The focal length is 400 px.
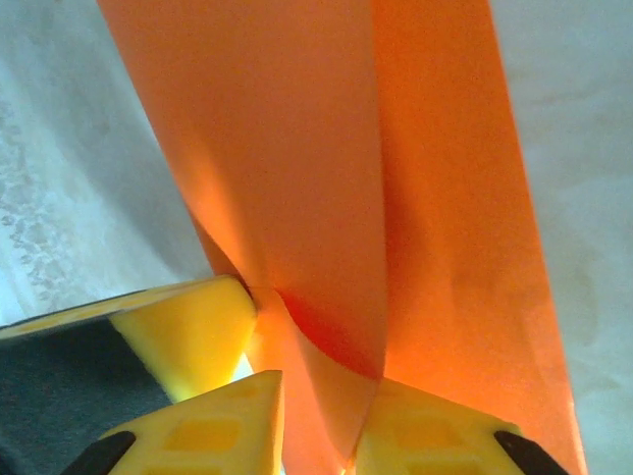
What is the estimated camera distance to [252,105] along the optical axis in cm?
8.9

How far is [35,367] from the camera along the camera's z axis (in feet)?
0.270

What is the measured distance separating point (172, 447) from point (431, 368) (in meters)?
0.052

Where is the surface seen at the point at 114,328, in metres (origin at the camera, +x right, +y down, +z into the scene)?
(-0.044, 0.020, 0.087)

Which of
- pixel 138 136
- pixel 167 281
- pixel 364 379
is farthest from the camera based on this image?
pixel 167 281

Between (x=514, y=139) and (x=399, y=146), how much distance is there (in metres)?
0.019

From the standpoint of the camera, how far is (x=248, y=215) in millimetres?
106

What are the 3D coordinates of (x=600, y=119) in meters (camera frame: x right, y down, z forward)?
(0.036, -0.015, 0.051)

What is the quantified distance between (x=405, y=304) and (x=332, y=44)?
0.051m

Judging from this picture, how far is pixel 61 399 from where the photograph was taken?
0.084 m

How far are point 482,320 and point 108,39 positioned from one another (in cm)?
13.1

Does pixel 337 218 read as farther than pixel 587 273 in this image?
Yes

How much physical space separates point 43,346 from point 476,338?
0.087m

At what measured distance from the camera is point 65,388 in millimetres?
84

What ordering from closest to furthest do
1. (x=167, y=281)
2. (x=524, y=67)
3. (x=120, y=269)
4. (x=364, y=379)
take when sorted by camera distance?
(x=524, y=67)
(x=364, y=379)
(x=167, y=281)
(x=120, y=269)

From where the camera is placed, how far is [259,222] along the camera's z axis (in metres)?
0.104

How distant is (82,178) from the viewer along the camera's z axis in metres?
0.184

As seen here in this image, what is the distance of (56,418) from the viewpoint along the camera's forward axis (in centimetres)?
8.3

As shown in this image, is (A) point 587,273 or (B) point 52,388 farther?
(B) point 52,388

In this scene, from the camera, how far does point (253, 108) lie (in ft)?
0.294

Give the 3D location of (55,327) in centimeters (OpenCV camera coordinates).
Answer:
(-5.7, 2.0, 8.6)

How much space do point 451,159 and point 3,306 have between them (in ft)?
2.181

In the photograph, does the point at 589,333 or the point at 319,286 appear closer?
the point at 589,333
